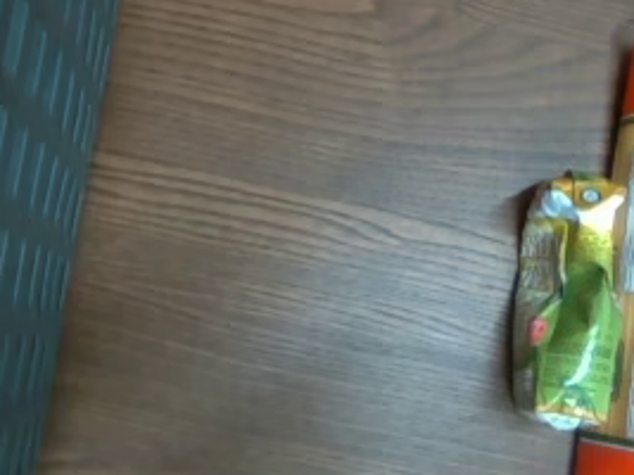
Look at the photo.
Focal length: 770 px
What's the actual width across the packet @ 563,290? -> Approximately 5.4 centimetres.
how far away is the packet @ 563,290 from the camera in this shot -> 39.7 centimetres from the camera.
